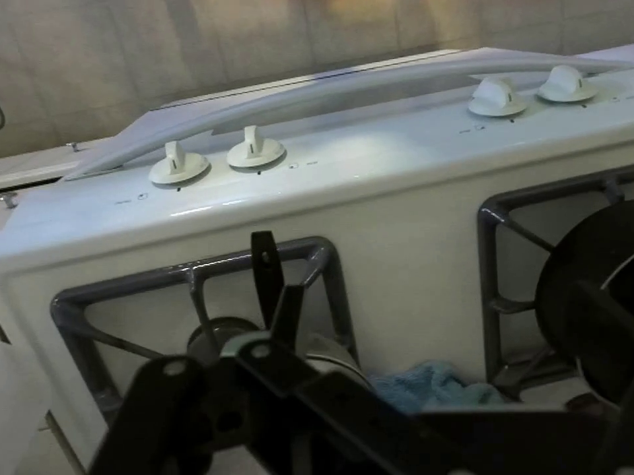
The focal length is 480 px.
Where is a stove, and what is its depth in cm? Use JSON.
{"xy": [408, 189], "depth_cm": 45.0}
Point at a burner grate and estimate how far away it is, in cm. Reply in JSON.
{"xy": [520, 375], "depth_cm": 55.6}
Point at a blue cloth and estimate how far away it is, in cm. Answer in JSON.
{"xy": [426, 388], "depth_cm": 52.4}
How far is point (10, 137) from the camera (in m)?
1.241
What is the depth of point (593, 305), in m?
0.142
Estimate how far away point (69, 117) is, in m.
1.243
